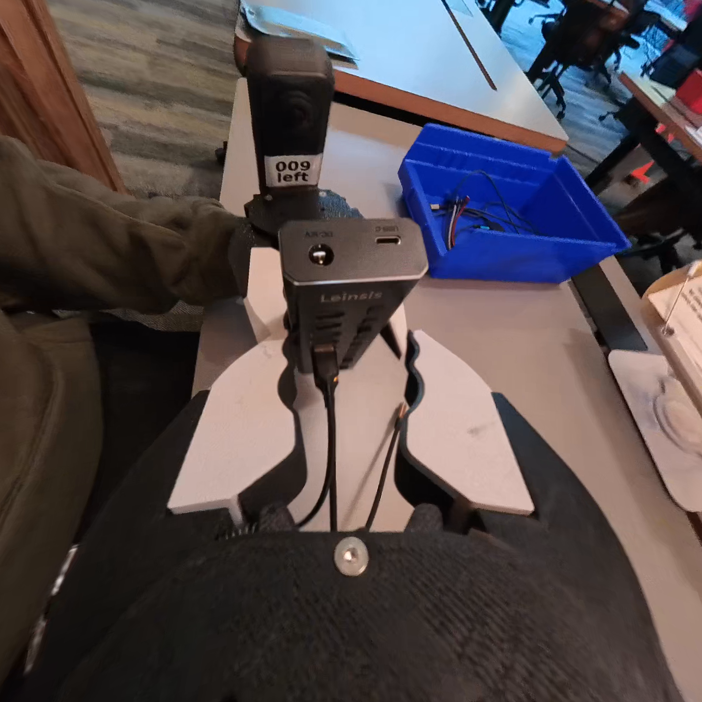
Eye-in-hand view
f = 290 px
1. Work out how far the black USB plug @ (324, 359) is from the camera's viewpoint. (Unit: m)
0.14
2. How far is the black USB plug @ (324, 359) away from pixel (436, 358) (m)?
0.05
3. Identify the one closer to the camera: the grey table @ (494, 361) or the hub @ (349, 281).
hub
4. Can you tell me whether pixel (646, 462) or the olive sleeve @ (114, 243) is closer to the camera?
olive sleeve @ (114, 243)
5. I want the one farther from the camera, the paper stand @ (676, 315) or pixel (226, 528).
paper stand @ (676, 315)
6. Need depth of the blue bin @ (532, 258) from the camera. (Unit: m)
0.42
